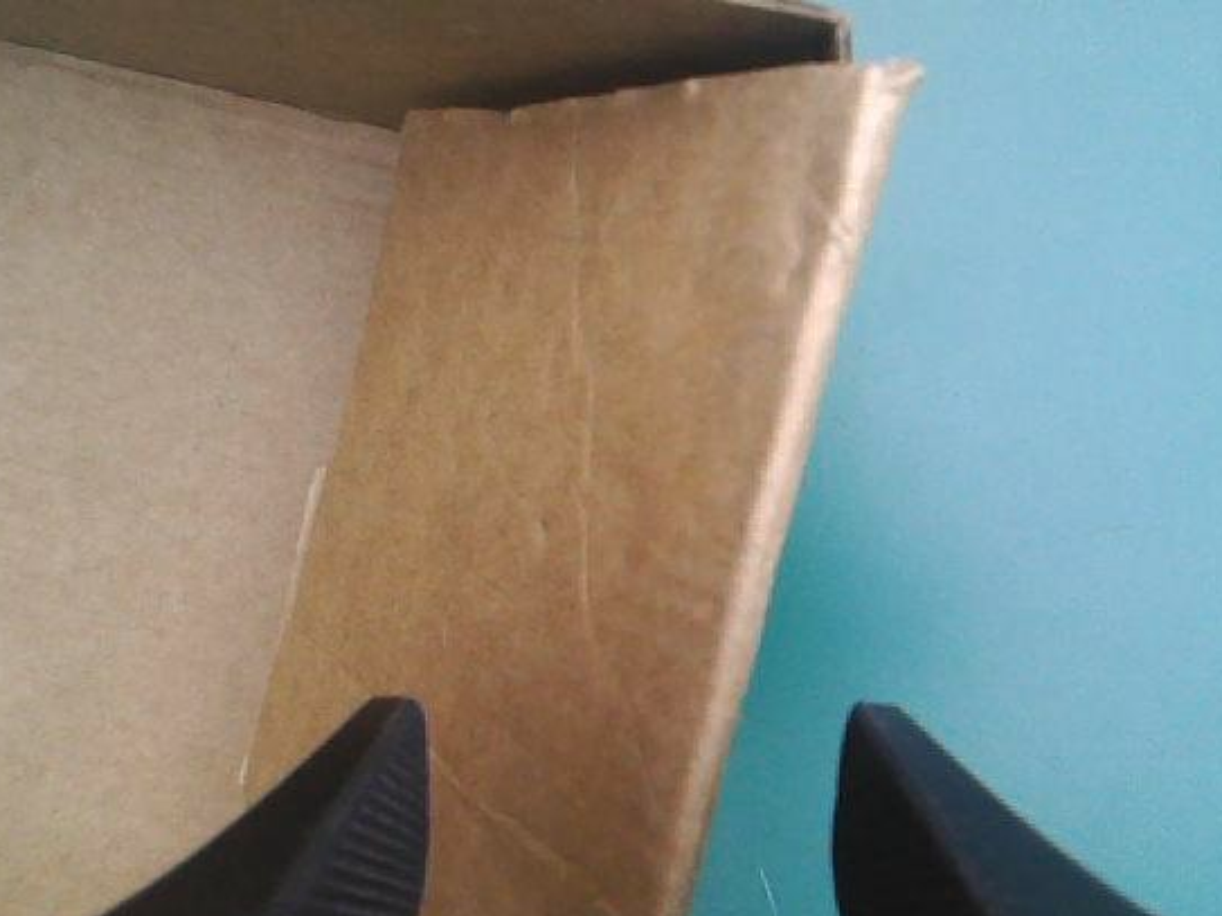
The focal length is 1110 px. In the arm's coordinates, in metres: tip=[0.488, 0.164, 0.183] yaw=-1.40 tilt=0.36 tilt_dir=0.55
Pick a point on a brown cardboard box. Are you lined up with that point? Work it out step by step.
Brown cardboard box: at (158, 444)
Where the gripper would land: (690, 645)
Error right in the image ≈ -0.103 m
Error up in the image ≈ 0.036 m
Image right, in the arm's axes = (cos(yaw), sin(yaw)) = (cos(-1.40), sin(-1.40)) = (0.170, -0.985)
Image up, in the arm's axes = (-sin(yaw), cos(yaw)) = (0.985, 0.170)
Move = error right × image right + error up × image up = -0.103 × (0.170, -0.985) + 0.036 × (0.985, 0.170) = (0.018, 0.108) m
Goal = tip + move = (0.488, 0.164) + (0.018, 0.108) = (0.506, 0.272) m
Length of the move = √(0.018² + 0.108²) = 0.109 m
Lined up (within 0.02 m)? 0.109 ≥ 0.02, so no
